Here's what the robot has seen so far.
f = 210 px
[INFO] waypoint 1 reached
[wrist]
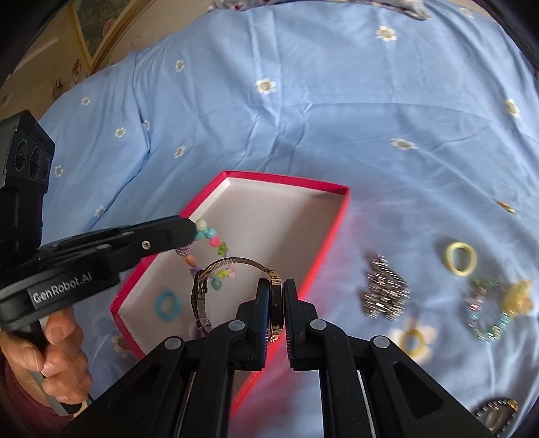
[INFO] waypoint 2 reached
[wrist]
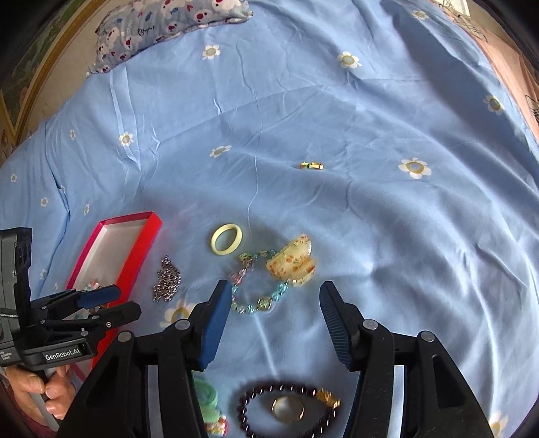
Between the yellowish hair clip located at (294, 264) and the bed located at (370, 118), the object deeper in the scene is the bed.
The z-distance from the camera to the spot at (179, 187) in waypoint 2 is 32.6 centimeters.
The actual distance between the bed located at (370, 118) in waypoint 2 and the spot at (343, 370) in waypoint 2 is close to 36.6 centimeters.
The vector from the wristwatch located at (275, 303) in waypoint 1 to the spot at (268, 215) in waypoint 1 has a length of 17.5 centimeters.
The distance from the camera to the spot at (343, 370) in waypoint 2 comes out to 11.1 centimeters.
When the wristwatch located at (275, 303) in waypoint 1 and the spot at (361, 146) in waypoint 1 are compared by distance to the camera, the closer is the wristwatch located at (275, 303) in waypoint 1.
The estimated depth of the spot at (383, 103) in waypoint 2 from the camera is 29.5 centimeters.
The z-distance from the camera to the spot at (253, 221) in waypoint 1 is 27.2 centimeters.
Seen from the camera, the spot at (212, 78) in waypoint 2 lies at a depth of 37.7 centimeters.
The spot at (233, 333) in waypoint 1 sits 7.2 centimeters from the camera.
